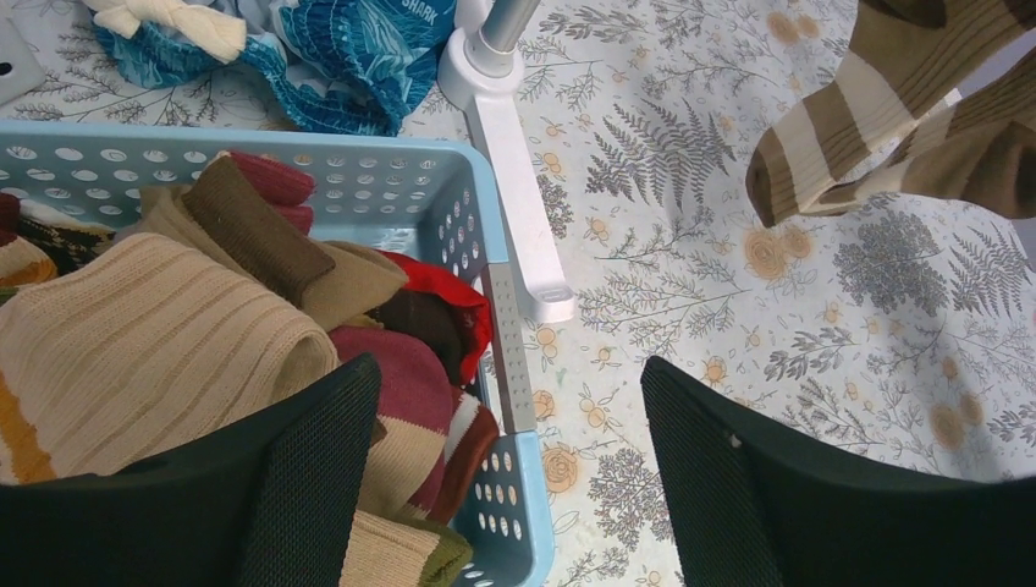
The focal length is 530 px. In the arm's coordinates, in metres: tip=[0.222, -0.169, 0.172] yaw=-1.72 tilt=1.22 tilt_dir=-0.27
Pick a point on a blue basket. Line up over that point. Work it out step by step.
Blue basket: at (404, 198)
Going straight down, the gripper lands at: (441, 407)
Offset right in the image ≈ -0.022 m
Offset up in the image ≈ 0.117 m
Image right, in the arm's axes = (cos(yaw), sin(yaw)) = (cos(-1.72), sin(-1.72)) = (-0.149, -0.989)
Image up, in the arm's axes = (-sin(yaw), cos(yaw)) = (0.989, -0.149)
Move = offset right · image right + offset up · image up = -0.022 · (-0.149, -0.989) + 0.117 · (0.989, -0.149) = (0.119, 0.004) m
New position = tip + move = (0.222, -0.169) + (0.119, 0.004) = (0.341, -0.165) m
Distance to move = √(0.119² + 0.004²) = 0.119 m
Lined up before the move (within 0.02 m)? 0.119 ≥ 0.02, so no
